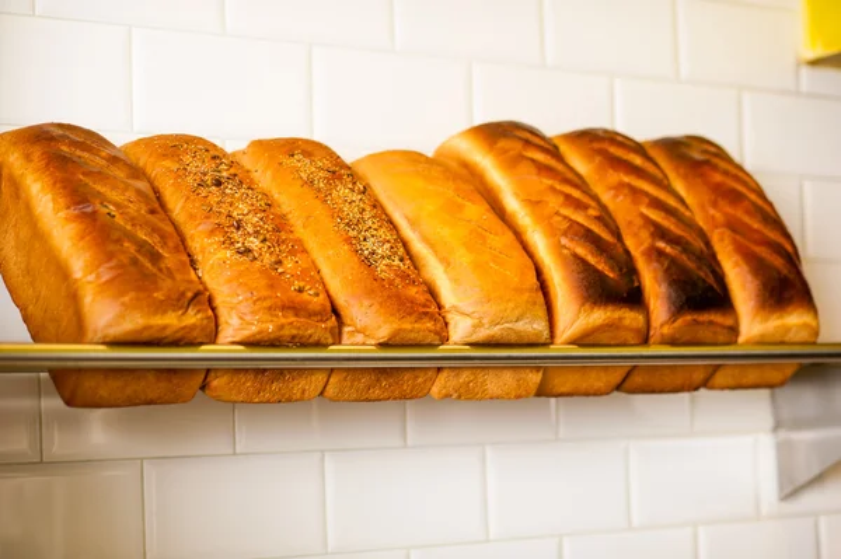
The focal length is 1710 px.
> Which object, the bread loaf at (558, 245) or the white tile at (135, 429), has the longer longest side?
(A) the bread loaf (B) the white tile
(A) the bread loaf
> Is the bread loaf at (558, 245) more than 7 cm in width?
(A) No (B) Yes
(B) Yes
